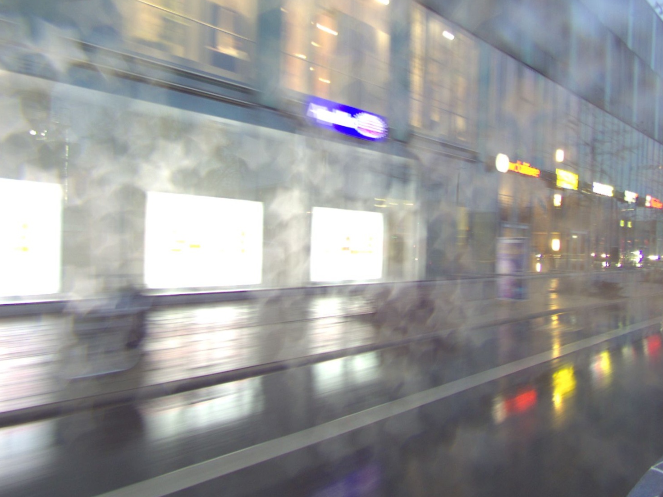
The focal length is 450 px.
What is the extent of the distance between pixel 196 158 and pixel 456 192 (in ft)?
31.1

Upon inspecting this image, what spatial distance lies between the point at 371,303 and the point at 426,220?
25.2 feet

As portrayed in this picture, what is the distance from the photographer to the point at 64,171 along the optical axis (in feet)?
26.3

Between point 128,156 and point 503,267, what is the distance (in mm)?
9748

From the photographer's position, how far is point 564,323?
30.4 feet

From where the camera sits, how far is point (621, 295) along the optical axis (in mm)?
15489

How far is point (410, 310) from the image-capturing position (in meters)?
8.33

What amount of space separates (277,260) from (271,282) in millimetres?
12936

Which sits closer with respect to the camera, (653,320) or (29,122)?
(29,122)

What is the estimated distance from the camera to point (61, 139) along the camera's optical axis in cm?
801

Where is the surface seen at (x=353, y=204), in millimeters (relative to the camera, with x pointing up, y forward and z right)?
(1220, 13061, 639)

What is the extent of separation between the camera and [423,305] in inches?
325

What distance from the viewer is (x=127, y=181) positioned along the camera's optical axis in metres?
8.97

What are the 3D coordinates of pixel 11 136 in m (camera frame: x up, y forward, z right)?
(1.85, 7.35, -5.47)

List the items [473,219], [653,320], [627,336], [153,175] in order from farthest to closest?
[473,219] > [653,320] > [153,175] > [627,336]

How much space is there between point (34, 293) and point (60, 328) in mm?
1420

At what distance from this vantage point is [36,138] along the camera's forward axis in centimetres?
769

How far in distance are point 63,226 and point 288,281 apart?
17.7 ft

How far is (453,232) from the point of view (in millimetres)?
16515

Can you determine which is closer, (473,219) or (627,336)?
(627,336)

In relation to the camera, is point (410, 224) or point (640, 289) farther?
point (640, 289)

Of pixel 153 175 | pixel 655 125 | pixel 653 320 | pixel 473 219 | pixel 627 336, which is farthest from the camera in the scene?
pixel 655 125

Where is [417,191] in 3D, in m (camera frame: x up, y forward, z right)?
(1.08, 8.94, 1.68)
